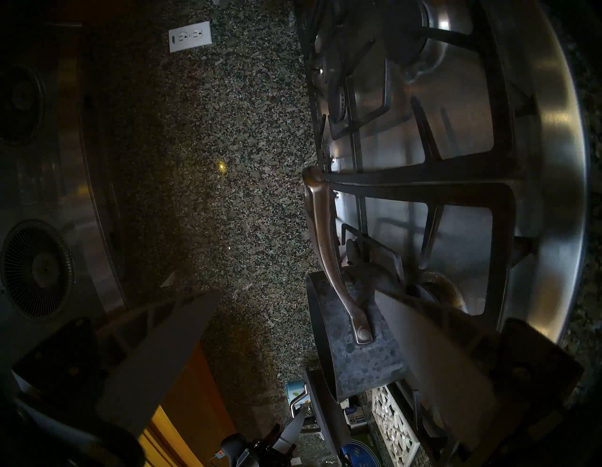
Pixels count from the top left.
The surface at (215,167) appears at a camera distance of 22.8 inches.
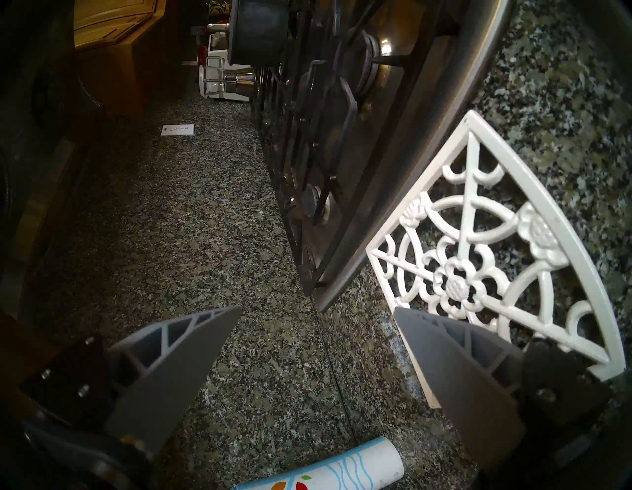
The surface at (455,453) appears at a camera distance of 7.3 inches.
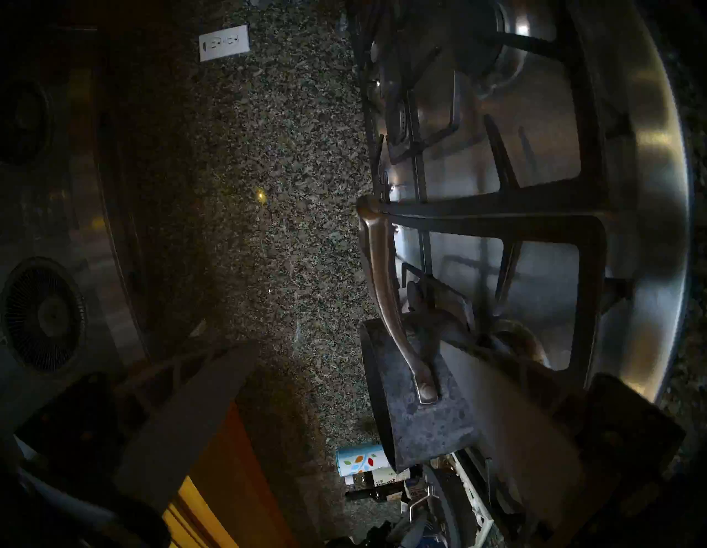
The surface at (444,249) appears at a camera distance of 11.3 inches.
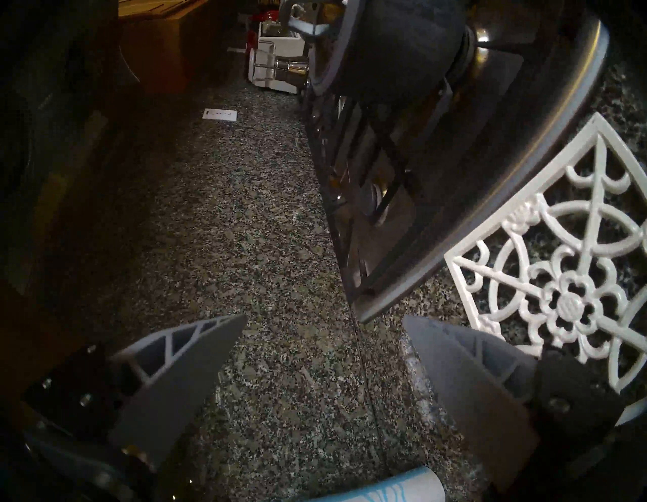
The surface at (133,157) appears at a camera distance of 23.0 inches.
